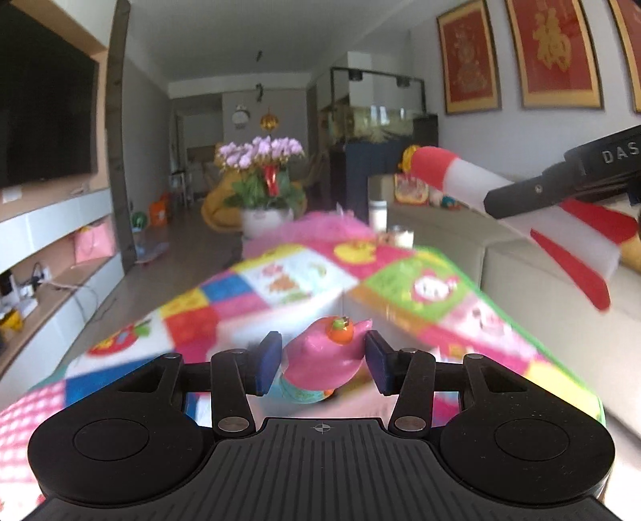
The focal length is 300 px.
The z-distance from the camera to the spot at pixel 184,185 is 5164 mm.
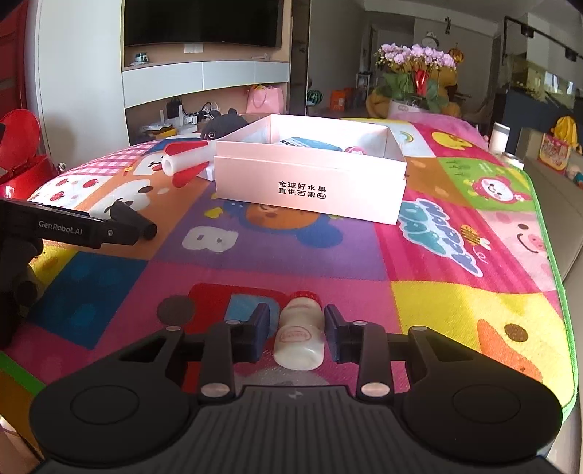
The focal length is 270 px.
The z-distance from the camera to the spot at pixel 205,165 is 340 mm.
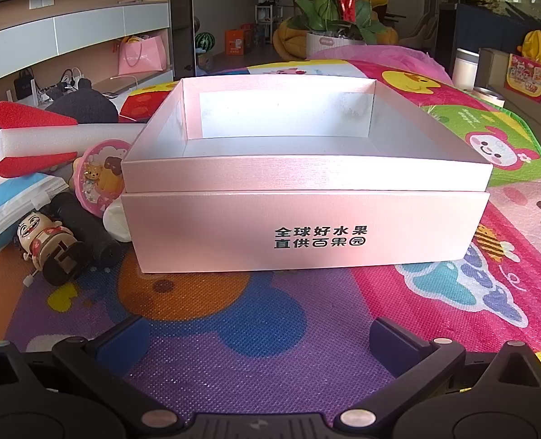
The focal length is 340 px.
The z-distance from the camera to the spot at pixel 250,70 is 574 mm.
